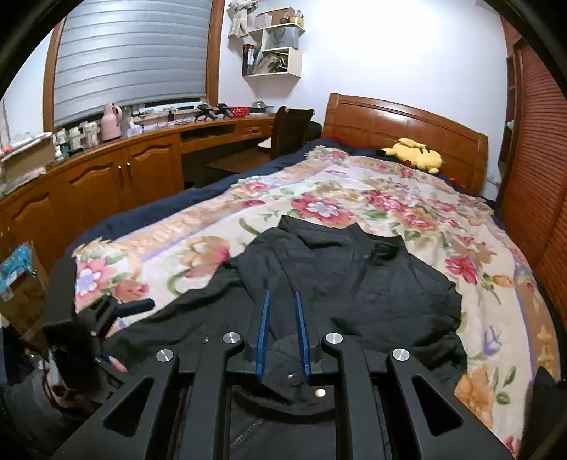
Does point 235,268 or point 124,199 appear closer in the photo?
point 235,268

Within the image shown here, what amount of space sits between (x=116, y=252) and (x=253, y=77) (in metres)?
2.47

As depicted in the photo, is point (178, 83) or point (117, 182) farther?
point (178, 83)

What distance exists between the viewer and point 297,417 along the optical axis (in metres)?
0.22

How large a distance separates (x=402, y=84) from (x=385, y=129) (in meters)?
0.49

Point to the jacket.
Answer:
[372, 283]

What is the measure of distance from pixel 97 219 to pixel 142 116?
895 millimetres

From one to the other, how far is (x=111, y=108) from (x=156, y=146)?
1.634 feet

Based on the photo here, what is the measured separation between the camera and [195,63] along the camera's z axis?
1.56 meters

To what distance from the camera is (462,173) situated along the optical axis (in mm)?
1396

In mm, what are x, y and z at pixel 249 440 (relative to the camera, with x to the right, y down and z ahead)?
(-34, 226, 193)

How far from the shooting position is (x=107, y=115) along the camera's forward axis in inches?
40.53

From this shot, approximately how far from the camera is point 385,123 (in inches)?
63.12

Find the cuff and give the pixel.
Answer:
(294, 386)

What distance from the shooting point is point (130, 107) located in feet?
4.25

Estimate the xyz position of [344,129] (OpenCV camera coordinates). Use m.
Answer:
(0.591, -1.050, 1.798)

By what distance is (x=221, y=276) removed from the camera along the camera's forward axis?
16.85 inches

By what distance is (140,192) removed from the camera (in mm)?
1304

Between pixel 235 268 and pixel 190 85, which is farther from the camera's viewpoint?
pixel 190 85
